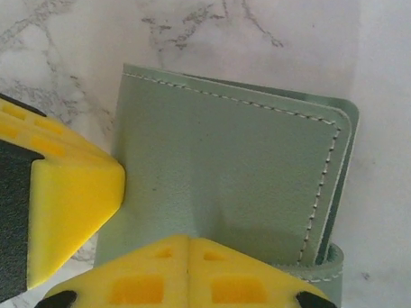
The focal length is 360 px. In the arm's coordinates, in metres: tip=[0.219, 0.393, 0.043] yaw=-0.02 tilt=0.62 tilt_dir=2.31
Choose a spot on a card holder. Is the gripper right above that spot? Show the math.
Card holder: at (231, 161)
Going straight down, the gripper lands at: (227, 226)
Offset right in the image ≈ 0.009 m
Offset up in the image ≈ 0.025 m
Image right, in the arm's axes = (cos(yaw), sin(yaw)) = (cos(-0.02), sin(-0.02)) = (1.000, -0.020)
Image up, in the arm's axes = (-sin(yaw), cos(yaw)) = (0.020, 1.000)
Move = offset right × image right + offset up × image up = 0.009 × (1.000, -0.020) + 0.025 × (0.020, 1.000) = (0.009, 0.025) m
Goal = tip + move = (0.219, 0.393) + (0.009, 0.025) = (0.228, 0.418) m
Length of the move = √(0.009² + 0.025²) = 0.027 m
Lined up (within 0.02 m)? 0.027 ≥ 0.02, so no
